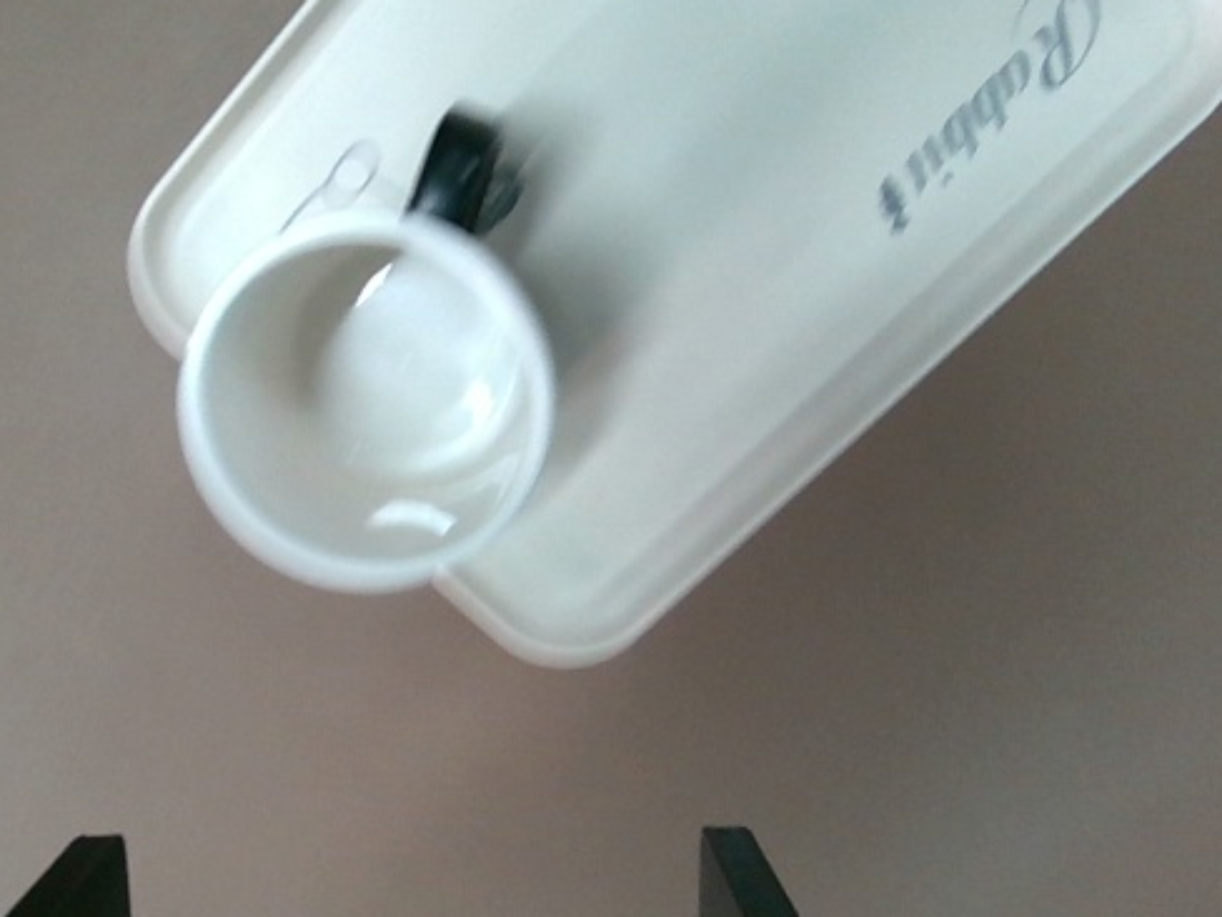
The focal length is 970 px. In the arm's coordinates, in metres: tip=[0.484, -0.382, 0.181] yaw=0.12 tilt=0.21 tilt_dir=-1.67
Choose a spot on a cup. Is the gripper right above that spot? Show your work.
Cup: pixel (366, 407)
Spot straight below the gripper: (475, 510)
Offset right in the image ≈ -0.036 m
Offset up in the image ≈ 0.040 m
Image right, in the arm's axes = (cos(yaw), sin(yaw)) = (cos(0.12), sin(0.12)) = (0.993, 0.120)
Image up, in the arm's axes = (-sin(yaw), cos(yaw)) = (-0.120, 0.993)
Move = offset right × image right + offset up × image up = -0.036 × (0.993, 0.120) + 0.040 × (-0.120, 0.993) = (-0.041, 0.035) m
Target = tip + move = (0.484, -0.382) + (-0.041, 0.035) = (0.443, -0.347) m
Distance to move = √((-0.041)² + 0.035²) = 0.054 m
Lined up (within 0.02 m)? 0.054 ≥ 0.02, so no
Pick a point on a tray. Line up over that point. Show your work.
Tray: pixel (800, 251)
Spot straight below the gripper: (475, 510)
Offset right in the image ≈ 0.106 m
Offset up in the image ≈ 0.089 m
Image right, in the arm's axes = (cos(yaw), sin(yaw)) = (cos(0.12), sin(0.12)) = (0.993, 0.120)
Image up, in the arm's axes = (-sin(yaw), cos(yaw)) = (-0.120, 0.993)
Move = offset right × image right + offset up × image up = 0.106 × (0.993, 0.120) + 0.089 × (-0.120, 0.993) = (0.095, 0.101) m
Target = tip + move = (0.484, -0.382) + (0.095, 0.101) = (0.579, -0.281) m
Distance to move = √(0.095² + 0.101²) = 0.139 m
Lined up to begin with (within 0.02 m)? 0.139 ≥ 0.02, so no
